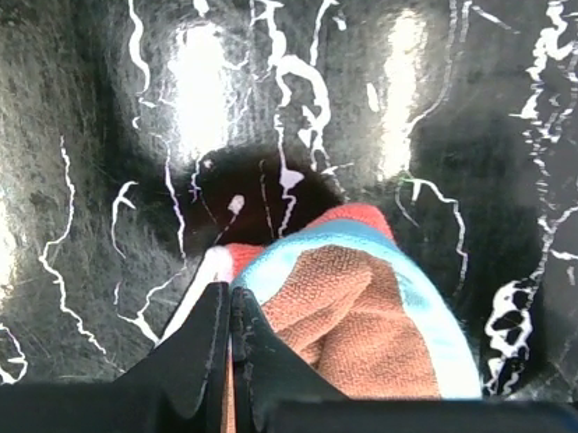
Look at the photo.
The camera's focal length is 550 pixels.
The 3D distance between the red towel at (365, 327) and the spot at (390, 207) comes to 0.048 m.
From the lens, the red towel at (365, 327) is about 0.194 m away.
The spot at (166, 24) and the spot at (331, 32) are 0.053 m apart.
The spot at (150, 175) and the spot at (433, 38) are 0.106 m apart.
Of the spot at (331, 32) and the spot at (390, 207), the camera is closer to the spot at (331, 32).
As the crow flies, the spot at (256, 60) to the spot at (316, 116) is 0.029 m.
